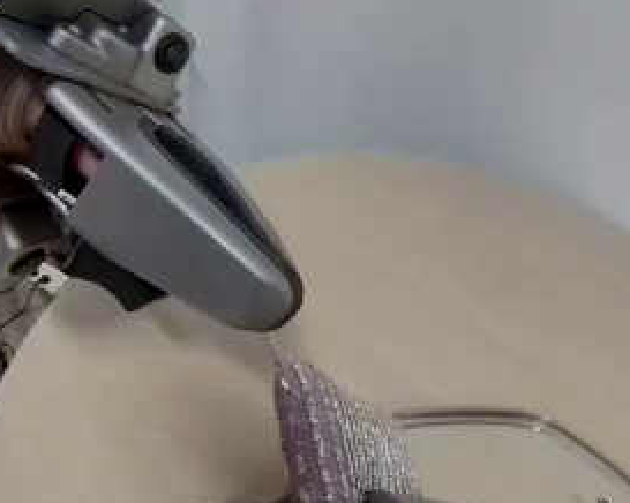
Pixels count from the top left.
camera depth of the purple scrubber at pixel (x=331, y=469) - 9.5 centimeters
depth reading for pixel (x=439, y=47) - 74.0 centimeters
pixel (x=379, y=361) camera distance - 23.0 centimeters
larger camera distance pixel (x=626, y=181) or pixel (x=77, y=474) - pixel (x=626, y=181)
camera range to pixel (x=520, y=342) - 26.2 centimeters
